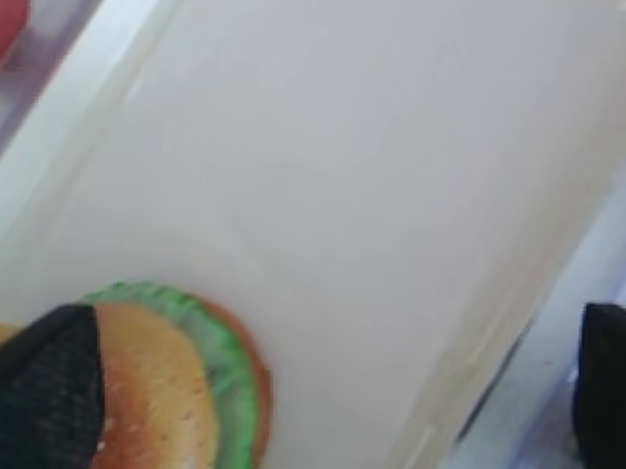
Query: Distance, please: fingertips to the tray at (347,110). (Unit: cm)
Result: 23.1 cm
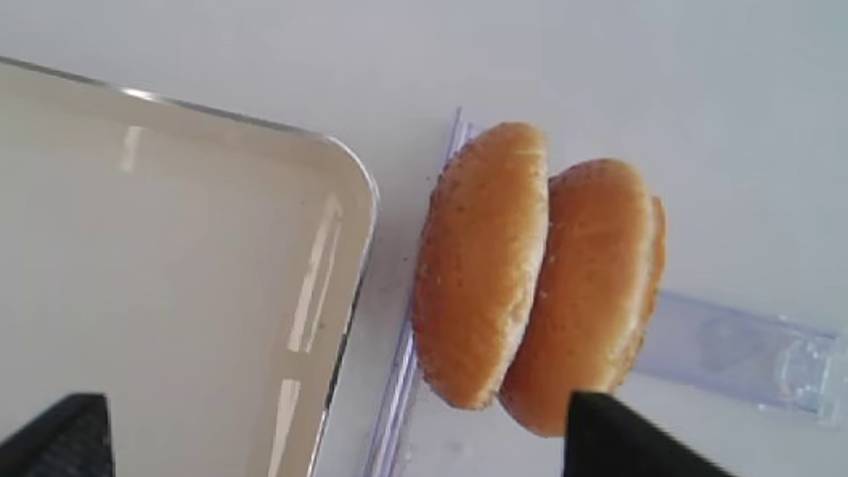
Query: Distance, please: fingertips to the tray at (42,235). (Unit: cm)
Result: 24.5 cm
